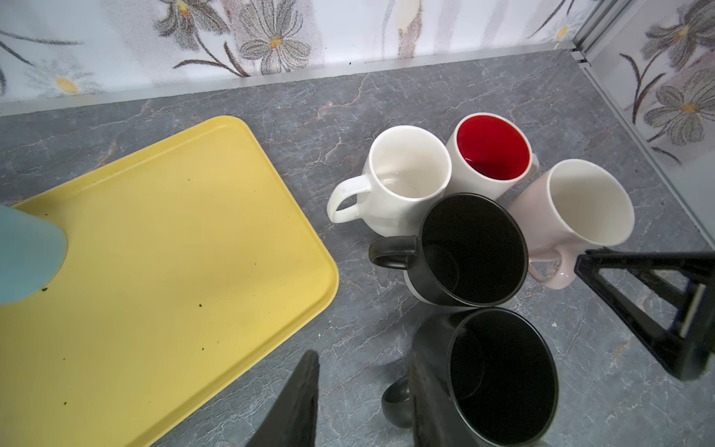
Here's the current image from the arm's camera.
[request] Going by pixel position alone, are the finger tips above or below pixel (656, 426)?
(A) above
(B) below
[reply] (A)
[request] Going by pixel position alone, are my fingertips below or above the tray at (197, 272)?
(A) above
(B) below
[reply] (B)
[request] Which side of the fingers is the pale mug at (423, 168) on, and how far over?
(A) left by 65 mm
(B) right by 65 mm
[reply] (B)
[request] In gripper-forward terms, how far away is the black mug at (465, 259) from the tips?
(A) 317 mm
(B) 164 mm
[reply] (B)
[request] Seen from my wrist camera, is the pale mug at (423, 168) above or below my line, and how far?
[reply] Up by 15 mm.
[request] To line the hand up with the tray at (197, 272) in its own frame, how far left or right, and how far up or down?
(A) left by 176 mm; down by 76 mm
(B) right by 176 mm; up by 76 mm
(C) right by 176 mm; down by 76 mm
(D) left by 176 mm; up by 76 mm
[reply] (A)
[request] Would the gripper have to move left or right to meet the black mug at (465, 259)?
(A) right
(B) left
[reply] (A)
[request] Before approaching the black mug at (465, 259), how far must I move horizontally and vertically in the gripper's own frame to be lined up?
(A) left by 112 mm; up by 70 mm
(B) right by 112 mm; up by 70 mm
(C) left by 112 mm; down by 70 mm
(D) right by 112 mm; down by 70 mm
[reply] (D)
